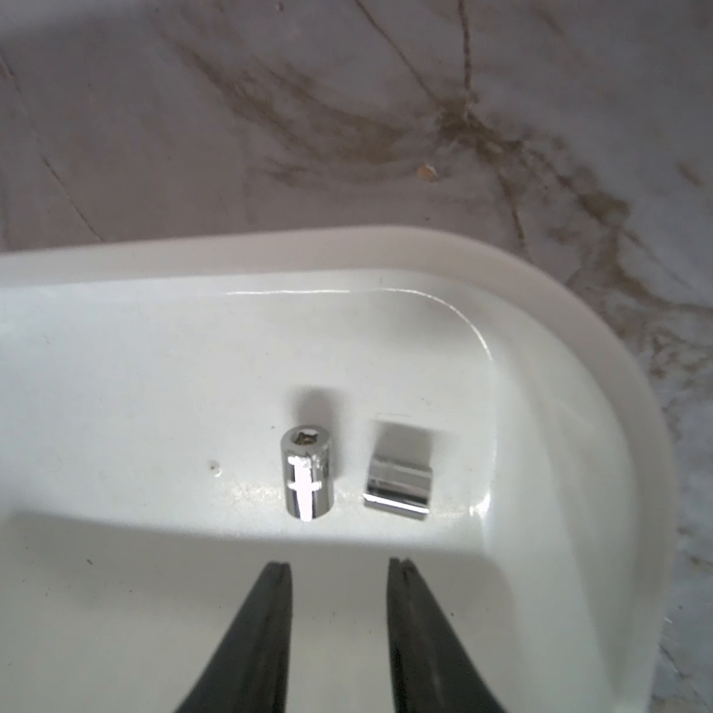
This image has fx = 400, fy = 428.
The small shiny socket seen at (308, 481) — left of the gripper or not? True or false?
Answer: true
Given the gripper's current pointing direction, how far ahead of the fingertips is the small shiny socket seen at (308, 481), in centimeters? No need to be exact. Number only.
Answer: 5
